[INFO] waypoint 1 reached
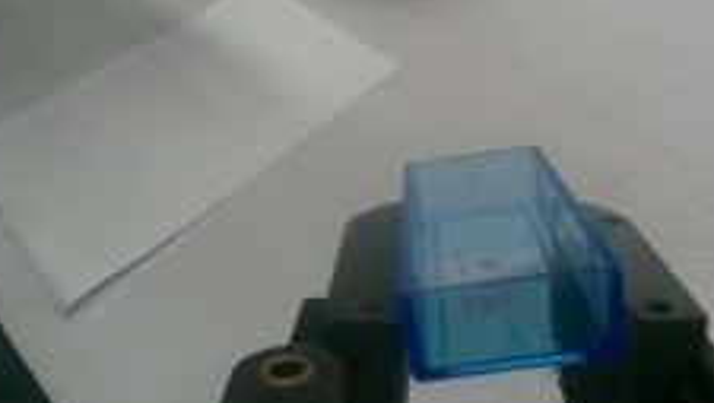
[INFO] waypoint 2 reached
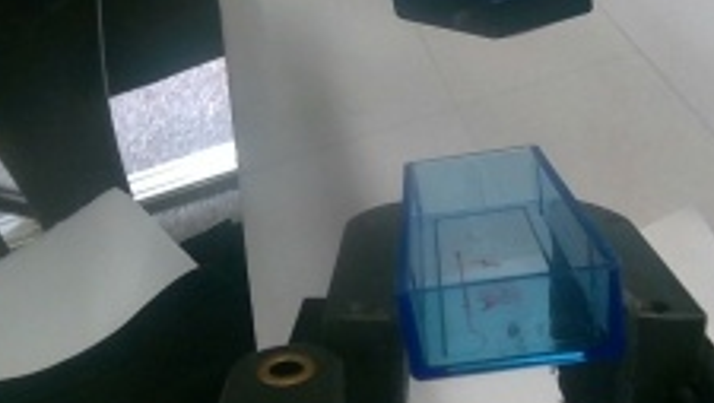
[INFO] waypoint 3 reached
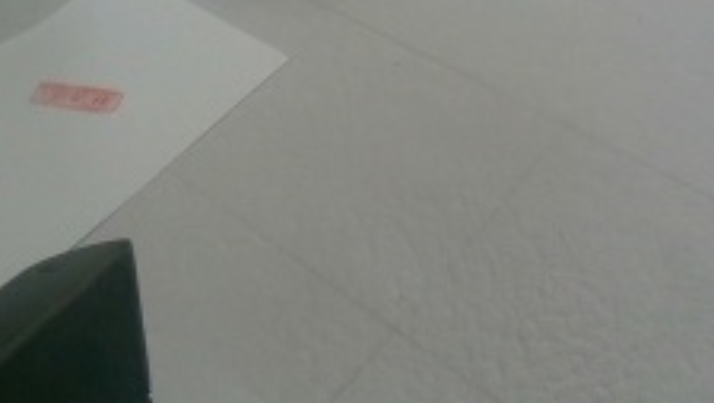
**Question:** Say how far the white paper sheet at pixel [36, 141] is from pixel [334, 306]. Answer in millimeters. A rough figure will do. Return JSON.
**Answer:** {"answer_mm": 130}

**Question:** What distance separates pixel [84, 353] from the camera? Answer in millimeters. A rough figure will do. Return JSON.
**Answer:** {"answer_mm": 78}

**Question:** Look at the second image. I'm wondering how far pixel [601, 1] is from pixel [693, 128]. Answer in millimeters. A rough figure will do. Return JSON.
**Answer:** {"answer_mm": 104}

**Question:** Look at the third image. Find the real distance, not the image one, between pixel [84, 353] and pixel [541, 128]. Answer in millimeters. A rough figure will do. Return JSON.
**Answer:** {"answer_mm": 181}

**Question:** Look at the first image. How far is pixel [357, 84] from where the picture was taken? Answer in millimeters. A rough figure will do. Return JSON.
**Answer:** {"answer_mm": 279}

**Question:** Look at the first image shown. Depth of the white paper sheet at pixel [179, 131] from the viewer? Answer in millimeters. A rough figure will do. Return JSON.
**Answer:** {"answer_mm": 280}

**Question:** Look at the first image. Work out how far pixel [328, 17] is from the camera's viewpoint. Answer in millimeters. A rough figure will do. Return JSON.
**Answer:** {"answer_mm": 309}

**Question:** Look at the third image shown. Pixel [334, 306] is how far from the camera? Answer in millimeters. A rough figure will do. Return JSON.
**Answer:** {"answer_mm": 201}

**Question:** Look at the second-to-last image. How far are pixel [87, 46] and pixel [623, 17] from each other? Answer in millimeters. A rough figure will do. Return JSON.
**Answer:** {"answer_mm": 303}

